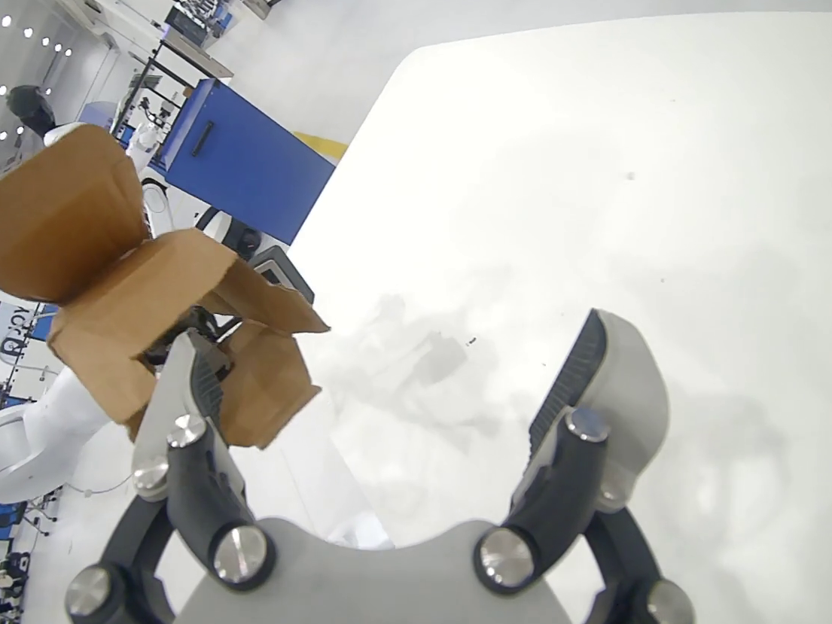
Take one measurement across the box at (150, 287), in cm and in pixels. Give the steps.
True span ~ 8.2 cm
Edge pixels: (72, 369), (202, 233)
Span in the image = sqrt((202 - 72)**2 + (369 - 233)**2) = 188 px
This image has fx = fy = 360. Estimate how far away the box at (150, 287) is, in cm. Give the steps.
Depth = focal length * true span / span in the image = 360 * 8.2 / 188 = 15.7 cm
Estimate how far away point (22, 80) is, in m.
4.652
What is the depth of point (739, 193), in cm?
26.4
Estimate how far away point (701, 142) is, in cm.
29.3
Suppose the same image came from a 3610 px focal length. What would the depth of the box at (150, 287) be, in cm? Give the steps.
Depth = focal length * true span / span in the image = 3610 * 8.2 / 188 = 157.5 cm
